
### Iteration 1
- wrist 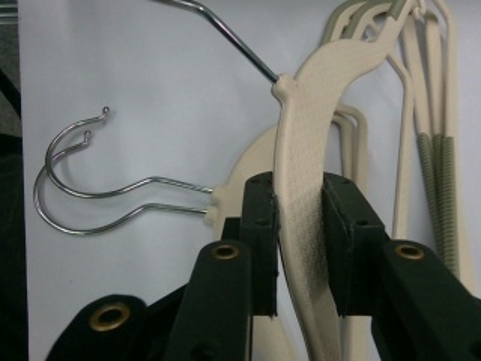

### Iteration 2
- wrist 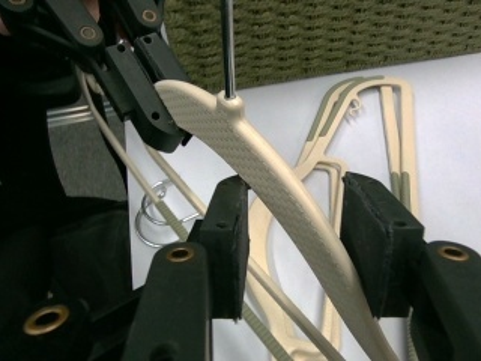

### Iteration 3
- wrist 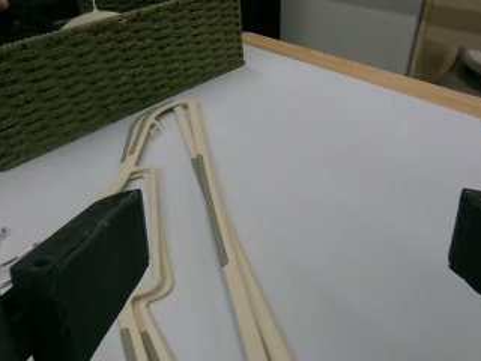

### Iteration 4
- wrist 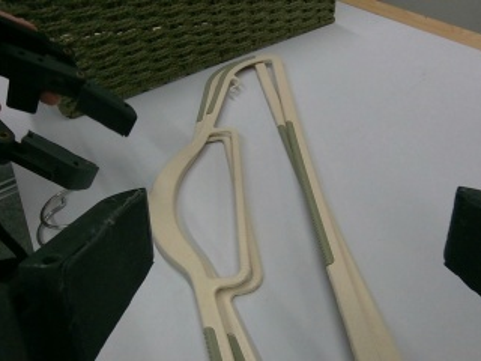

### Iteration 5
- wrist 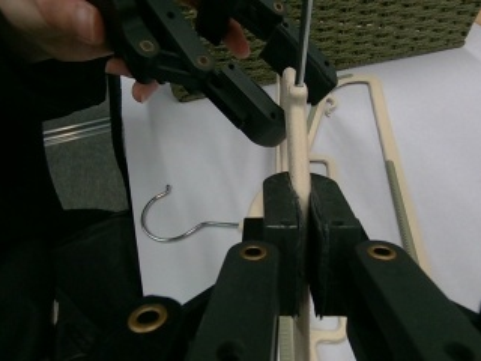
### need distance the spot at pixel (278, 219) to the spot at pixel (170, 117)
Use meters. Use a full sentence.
Between the spot at pixel (278, 219) and the spot at pixel (170, 117), the distance is 0.277 meters.

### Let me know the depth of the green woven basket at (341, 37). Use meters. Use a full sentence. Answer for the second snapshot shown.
The distance from the camera to the green woven basket at (341, 37) is 0.326 meters.

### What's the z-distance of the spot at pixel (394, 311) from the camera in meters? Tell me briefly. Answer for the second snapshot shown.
The spot at pixel (394, 311) sits 0.075 meters from the camera.

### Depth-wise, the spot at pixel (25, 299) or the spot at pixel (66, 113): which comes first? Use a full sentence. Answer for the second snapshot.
For the spot at pixel (25, 299) versus the spot at pixel (66, 113), closer to the camera is the spot at pixel (25, 299).

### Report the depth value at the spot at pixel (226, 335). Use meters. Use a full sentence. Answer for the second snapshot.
The distance between the lens and the spot at pixel (226, 335) is 0.198 meters.

